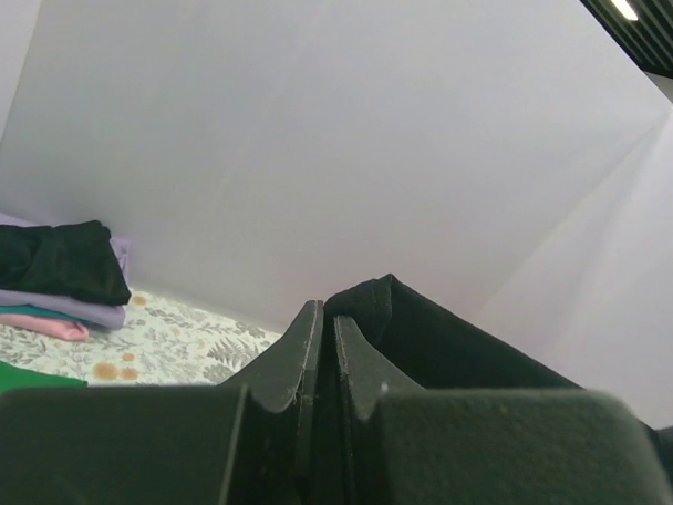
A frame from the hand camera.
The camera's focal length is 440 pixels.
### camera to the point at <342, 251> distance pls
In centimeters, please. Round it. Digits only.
107

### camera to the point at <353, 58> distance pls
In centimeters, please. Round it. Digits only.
84

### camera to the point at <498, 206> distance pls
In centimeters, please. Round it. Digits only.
111

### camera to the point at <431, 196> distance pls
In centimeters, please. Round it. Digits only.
105

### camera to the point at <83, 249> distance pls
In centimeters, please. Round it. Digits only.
80

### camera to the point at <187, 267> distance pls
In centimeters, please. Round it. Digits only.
98

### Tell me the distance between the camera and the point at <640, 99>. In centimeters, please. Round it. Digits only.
104

